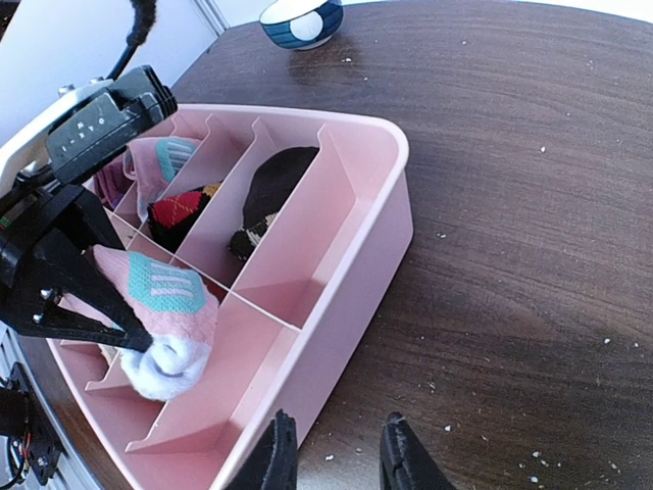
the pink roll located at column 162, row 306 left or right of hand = left
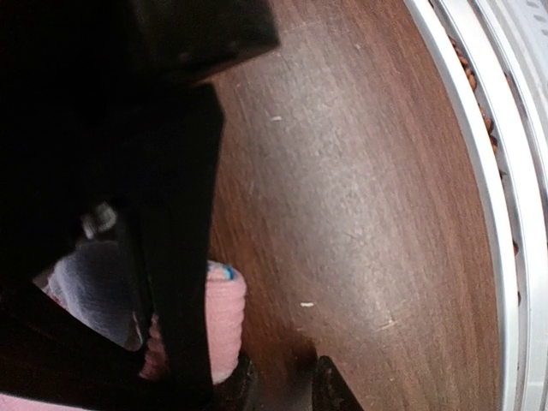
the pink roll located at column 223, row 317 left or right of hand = left
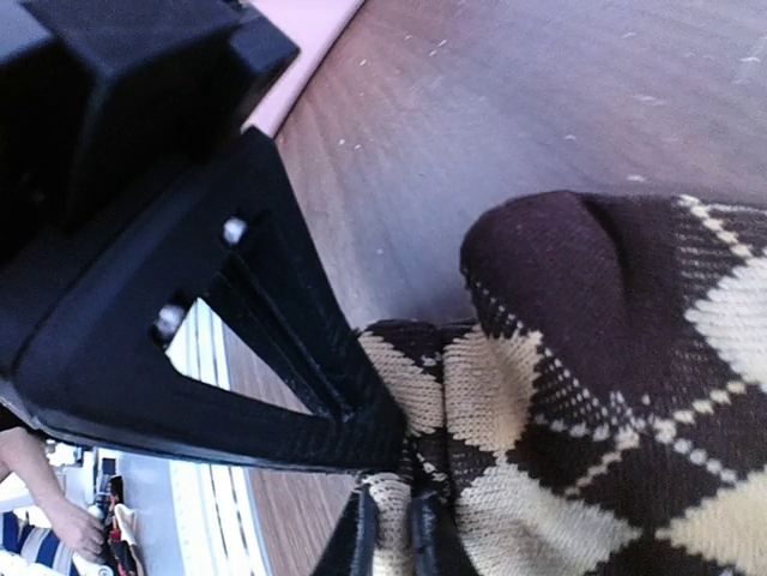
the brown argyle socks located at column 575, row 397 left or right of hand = right
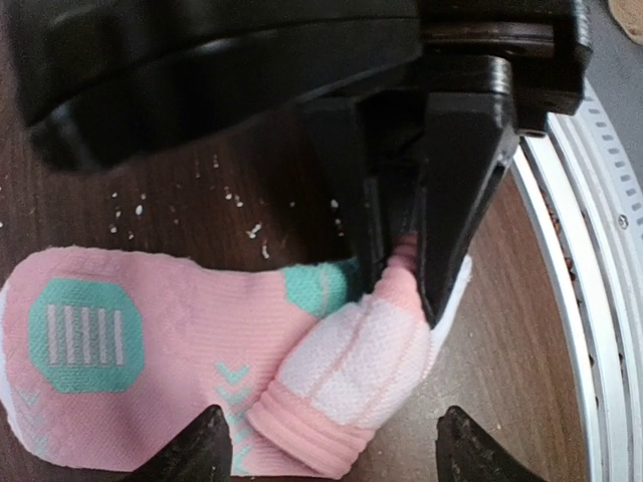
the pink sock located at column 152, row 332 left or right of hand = left
